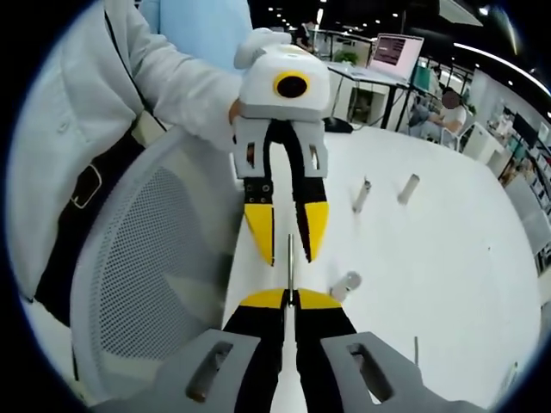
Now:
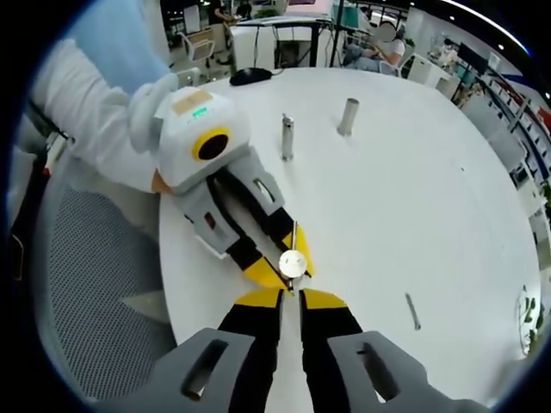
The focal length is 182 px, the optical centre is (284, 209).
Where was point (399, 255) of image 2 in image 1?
[418, 307]
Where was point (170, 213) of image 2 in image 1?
hidden
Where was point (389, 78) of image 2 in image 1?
[449, 152]
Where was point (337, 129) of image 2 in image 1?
[397, 196]
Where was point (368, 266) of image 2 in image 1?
[394, 308]
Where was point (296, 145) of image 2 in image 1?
[365, 202]
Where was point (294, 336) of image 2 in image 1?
hidden
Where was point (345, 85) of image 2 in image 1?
[412, 156]
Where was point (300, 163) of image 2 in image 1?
[365, 217]
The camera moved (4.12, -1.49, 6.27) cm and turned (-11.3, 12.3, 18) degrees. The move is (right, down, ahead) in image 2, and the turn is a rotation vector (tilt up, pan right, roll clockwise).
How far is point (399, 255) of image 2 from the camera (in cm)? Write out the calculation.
Same point in image 1: (418, 307)
Lens distortion: too large to triangulate
Depth by eye ≈ 18.3 cm
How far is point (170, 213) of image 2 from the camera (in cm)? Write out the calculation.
Same point in image 1: hidden, so can't triangulate
Depth by eye ≈ 20.6 cm
